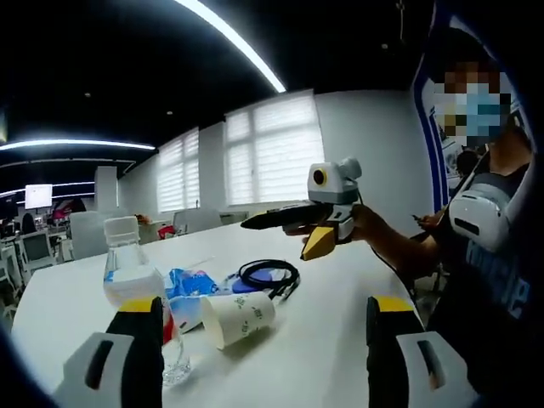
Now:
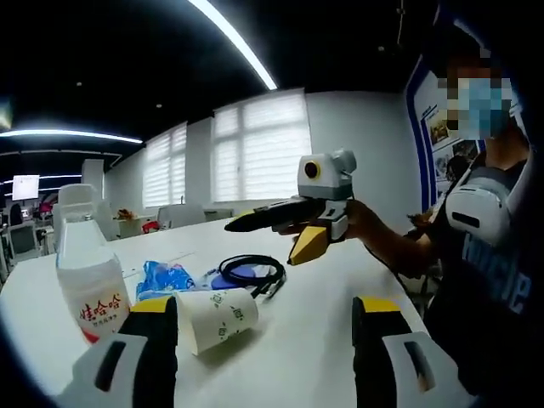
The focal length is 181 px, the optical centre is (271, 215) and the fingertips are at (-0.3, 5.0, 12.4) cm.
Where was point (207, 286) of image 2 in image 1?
[228, 290]
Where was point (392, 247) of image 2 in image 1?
[398, 249]
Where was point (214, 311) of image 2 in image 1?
[238, 312]
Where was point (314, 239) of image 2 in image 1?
[323, 238]
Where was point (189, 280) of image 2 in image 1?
[213, 286]
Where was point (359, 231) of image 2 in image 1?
[364, 234]
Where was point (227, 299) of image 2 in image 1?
[249, 301]
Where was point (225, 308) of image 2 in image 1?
[247, 308]
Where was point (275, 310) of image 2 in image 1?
[289, 311]
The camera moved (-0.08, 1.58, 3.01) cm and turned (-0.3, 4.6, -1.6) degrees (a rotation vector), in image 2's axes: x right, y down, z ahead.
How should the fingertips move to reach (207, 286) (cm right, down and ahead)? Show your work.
In image 1: (228, 290)
Lens distortion: small
With the camera's turn undone = (228, 290) rotated by (0.3, -4.6, 1.6) degrees = (210, 289)
Shift in x = 210 - 207 = 3 px, too small to triangulate
Depth by eye ≈ 29.1 cm
Right of the camera ≈ -11.3 cm
Down from the camera ≈ 12.6 cm
From the fingertips = (right, down, depth) - fingertips = (-11.3, 12.6, 29.1) - (-0.3, 5.0, 12.4) = (-11.0, 7.6, 16.7) cm
Would the fingertips close on that exact spot? no
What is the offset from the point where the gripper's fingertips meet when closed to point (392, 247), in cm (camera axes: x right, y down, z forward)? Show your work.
In image 1: (398, 249)
Lens distortion: too large to triangulate
Depth by eye ≈ 25.9 cm
Right of the camera ≈ 21.0 cm
Down from the camera ≈ 5.5 cm
From the fingertips = (right, down, depth) - fingertips = (21.0, 5.5, 25.9) - (-0.3, 5.0, 12.4) = (21.3, 0.5, 13.5) cm
Would the fingertips close on that exact spot? no
